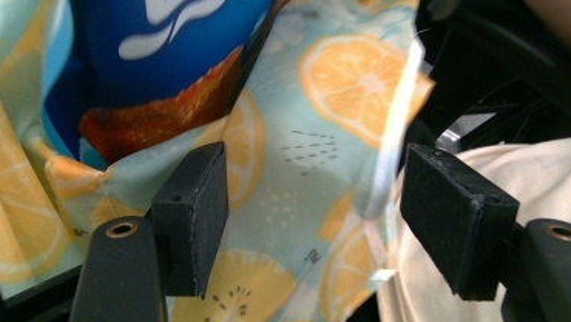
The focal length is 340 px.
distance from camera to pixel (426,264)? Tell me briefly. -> That's 227 millimetres.
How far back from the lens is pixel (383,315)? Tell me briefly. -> Pixel (383,315) sits about 225 millimetres away.
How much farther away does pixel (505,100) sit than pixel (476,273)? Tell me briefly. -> Depth difference is 1267 millimetres.
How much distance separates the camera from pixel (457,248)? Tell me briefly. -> I'd estimate 77 millimetres.
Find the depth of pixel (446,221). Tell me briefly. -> That's 82 millimetres.
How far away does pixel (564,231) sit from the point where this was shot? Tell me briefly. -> The camera is 68 millimetres from pixel (564,231).
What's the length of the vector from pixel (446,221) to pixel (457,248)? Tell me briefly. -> About 7 millimetres apart.
